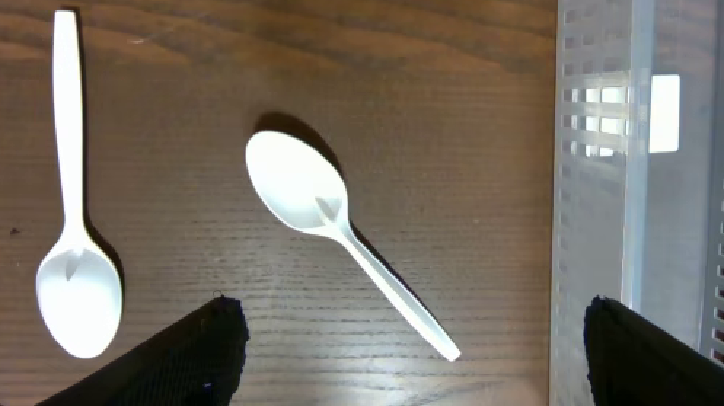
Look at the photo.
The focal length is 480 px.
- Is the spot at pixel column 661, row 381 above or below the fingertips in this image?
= below
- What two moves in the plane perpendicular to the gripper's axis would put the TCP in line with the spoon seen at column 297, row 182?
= left: 0.056 m / down: 0.045 m
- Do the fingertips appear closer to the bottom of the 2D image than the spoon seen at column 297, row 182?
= yes
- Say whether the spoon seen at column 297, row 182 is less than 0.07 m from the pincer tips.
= no
